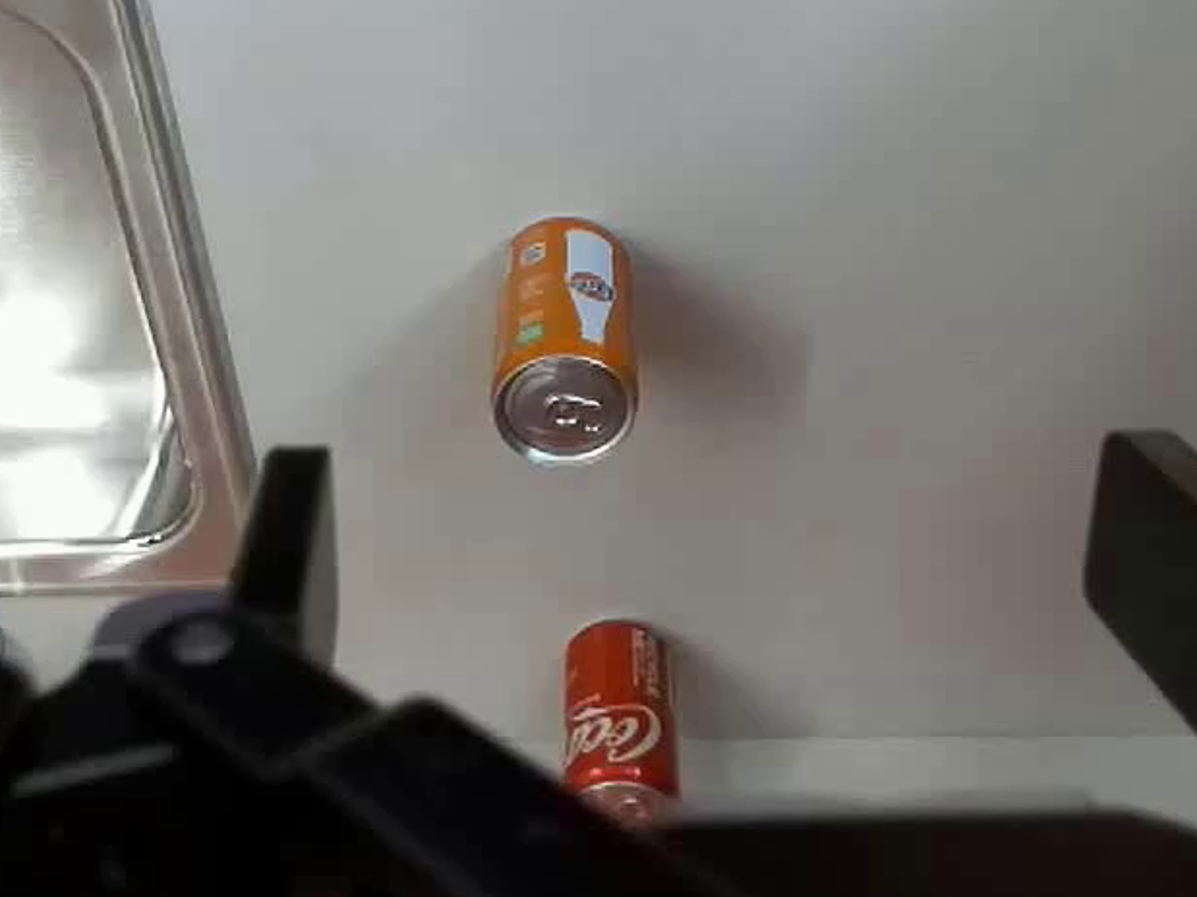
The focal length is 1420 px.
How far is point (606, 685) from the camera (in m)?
0.723
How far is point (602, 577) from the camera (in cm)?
71.8
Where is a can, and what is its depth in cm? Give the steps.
Location: (567, 385)
Opposite edges: (496, 340), (631, 340)
Apparent size = 631 − 496 = 135 px
Actual size ≈ 5.2 cm
Distance from the camera = focal length × actual size / apparent size = 1420 × 5.2 / 135 = 54.7 cm
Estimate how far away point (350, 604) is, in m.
0.744
